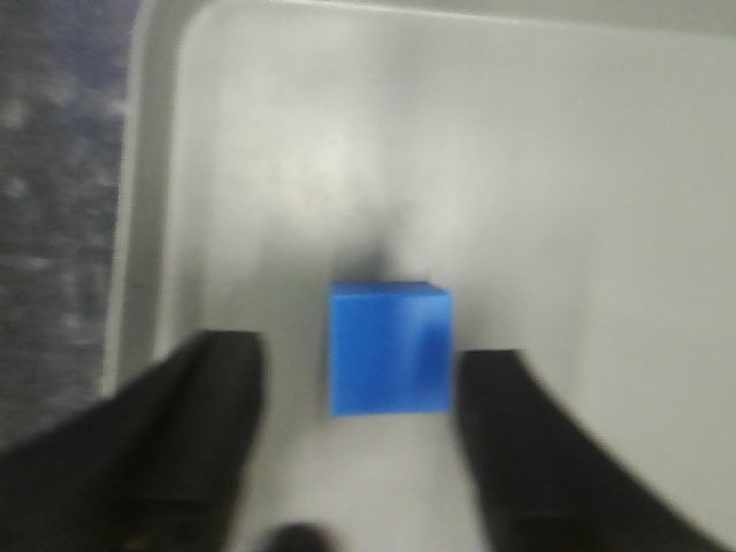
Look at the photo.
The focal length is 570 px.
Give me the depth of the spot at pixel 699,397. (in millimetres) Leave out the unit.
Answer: 204
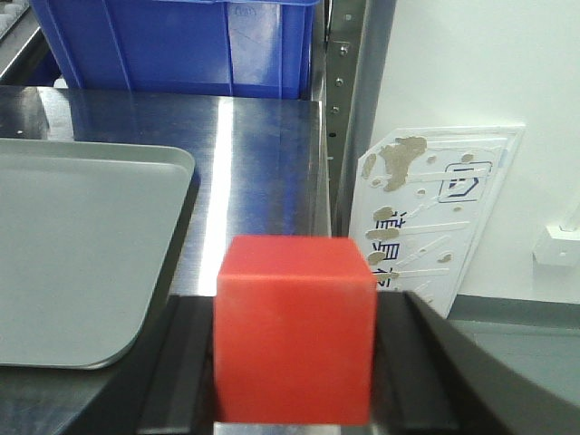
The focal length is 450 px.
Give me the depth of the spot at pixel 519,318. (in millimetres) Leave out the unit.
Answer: 1237
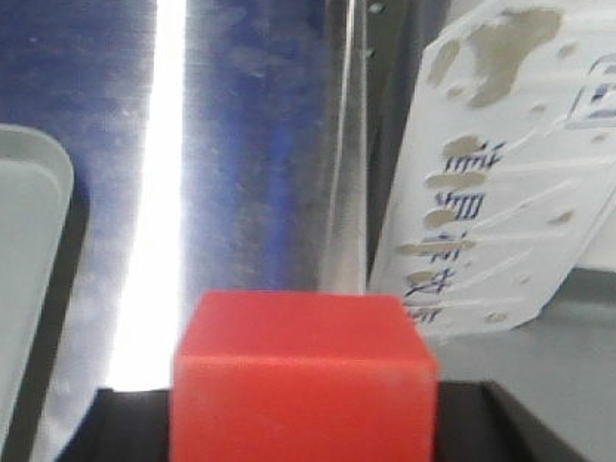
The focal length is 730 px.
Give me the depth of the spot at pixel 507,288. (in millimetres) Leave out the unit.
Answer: 1104
